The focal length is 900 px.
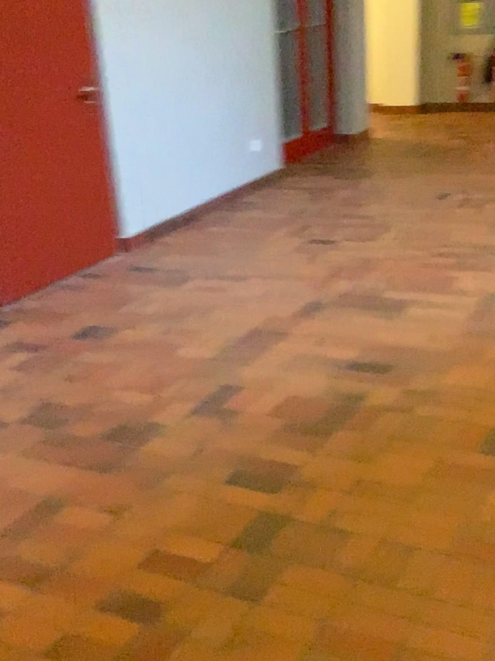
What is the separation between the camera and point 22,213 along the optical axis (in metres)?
5.01

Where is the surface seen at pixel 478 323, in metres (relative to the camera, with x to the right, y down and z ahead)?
(1.07, -0.03, 4.19)

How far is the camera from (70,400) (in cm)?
371

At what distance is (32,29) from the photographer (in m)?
4.91

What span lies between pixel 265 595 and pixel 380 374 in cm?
149

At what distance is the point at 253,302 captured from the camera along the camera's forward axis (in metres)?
4.66

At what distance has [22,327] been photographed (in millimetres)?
4531

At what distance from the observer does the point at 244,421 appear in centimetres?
342

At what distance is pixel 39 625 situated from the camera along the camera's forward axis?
2.37 m

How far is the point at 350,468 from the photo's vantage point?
3.04 m

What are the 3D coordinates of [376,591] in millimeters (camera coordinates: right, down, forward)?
(349, 708, 2418)

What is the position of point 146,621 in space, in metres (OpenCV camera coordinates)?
(-0.27, 0.77, 2.36)

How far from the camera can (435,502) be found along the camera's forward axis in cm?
281

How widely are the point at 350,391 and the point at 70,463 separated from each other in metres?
1.14
